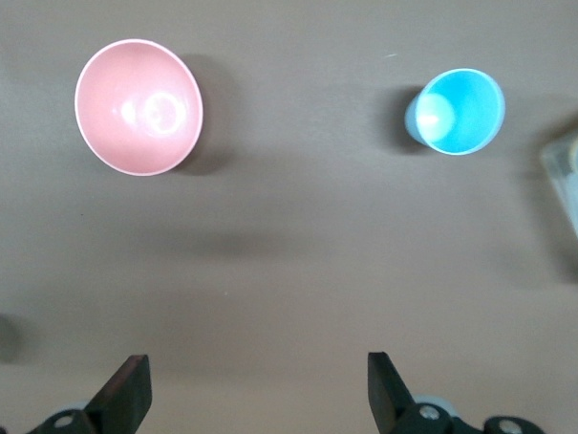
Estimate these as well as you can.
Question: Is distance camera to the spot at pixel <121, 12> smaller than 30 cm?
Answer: no

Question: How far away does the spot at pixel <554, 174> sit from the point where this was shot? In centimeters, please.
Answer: It's about 41.0 cm away.

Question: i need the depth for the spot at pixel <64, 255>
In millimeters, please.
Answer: Roughly 467 mm from the viewpoint.

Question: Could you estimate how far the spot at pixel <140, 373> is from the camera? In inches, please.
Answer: 5.4 in, roughly.

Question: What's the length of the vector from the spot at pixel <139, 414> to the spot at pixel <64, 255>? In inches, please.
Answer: My estimate is 15.9 in.

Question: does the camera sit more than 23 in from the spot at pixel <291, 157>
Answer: no

